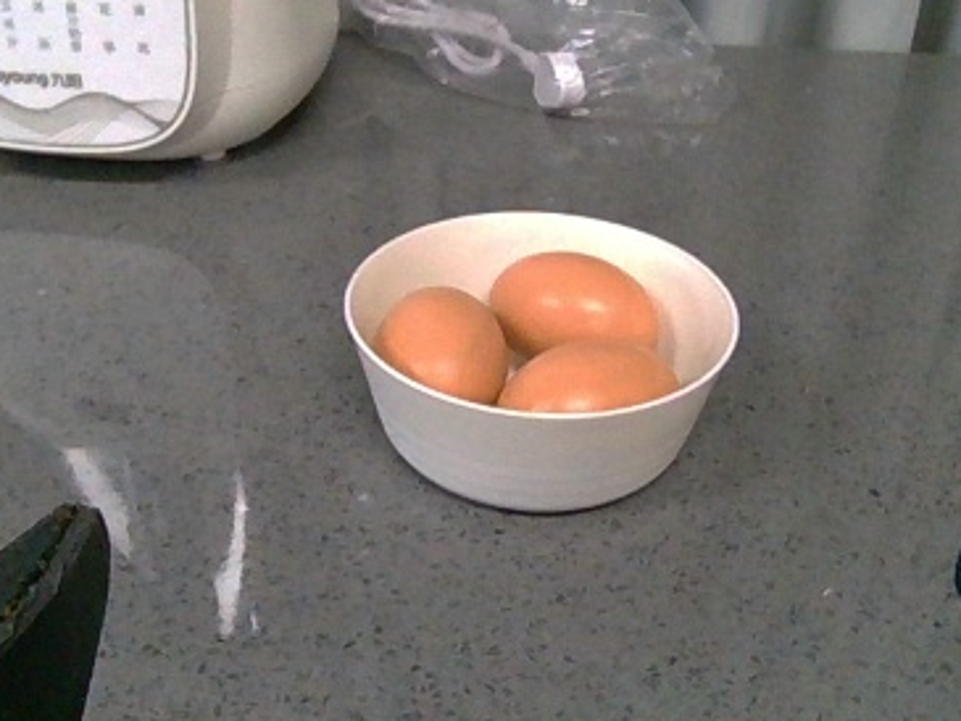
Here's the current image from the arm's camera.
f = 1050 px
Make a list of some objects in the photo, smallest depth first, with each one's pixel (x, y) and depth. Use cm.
white bowl: [506, 461]; 28.8 cm
brown egg: [580, 374]; 29.3 cm
brown egg: [446, 340]; 31.1 cm
brown egg: [548, 298]; 34.0 cm

